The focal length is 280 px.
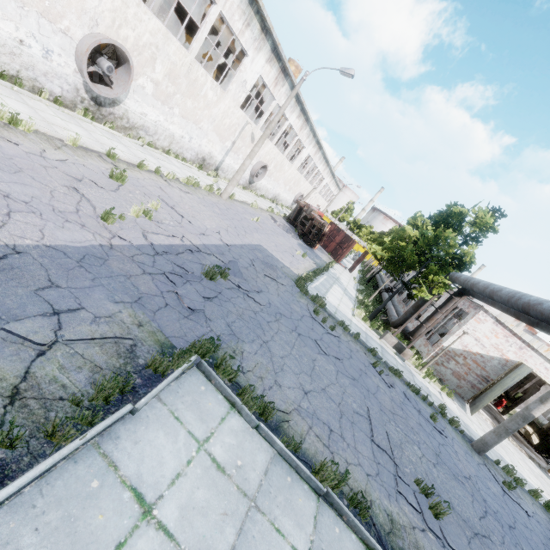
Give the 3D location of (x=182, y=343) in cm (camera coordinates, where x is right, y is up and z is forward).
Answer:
(-177, -131, 527)

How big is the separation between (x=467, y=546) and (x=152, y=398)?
7555 millimetres

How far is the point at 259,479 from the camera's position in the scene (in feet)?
13.4

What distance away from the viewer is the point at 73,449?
2838 millimetres

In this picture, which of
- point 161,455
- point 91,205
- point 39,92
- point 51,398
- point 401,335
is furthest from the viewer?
point 401,335

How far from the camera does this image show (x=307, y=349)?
28.1 feet

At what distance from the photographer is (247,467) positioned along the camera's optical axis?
13.4 ft

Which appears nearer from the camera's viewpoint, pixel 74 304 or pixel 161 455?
pixel 161 455

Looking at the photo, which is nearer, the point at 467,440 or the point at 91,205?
the point at 91,205

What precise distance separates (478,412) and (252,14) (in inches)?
1074

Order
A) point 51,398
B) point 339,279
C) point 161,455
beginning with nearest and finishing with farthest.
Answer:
1. point 51,398
2. point 161,455
3. point 339,279

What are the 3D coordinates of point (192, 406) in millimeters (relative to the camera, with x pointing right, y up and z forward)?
(-1287, -2069, 4312)

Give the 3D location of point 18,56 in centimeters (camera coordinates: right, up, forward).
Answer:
(-918, 782, 984)

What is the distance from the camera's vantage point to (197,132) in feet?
62.1

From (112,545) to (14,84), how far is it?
14.8 metres

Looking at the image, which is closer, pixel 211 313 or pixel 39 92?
pixel 211 313

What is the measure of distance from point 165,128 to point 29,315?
16344 mm

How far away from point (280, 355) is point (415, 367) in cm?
1187

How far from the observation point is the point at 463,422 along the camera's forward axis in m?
13.4

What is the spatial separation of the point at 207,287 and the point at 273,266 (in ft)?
19.2

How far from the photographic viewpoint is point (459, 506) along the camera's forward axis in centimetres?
705

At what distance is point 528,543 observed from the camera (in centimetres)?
790

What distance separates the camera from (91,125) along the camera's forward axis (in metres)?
12.4
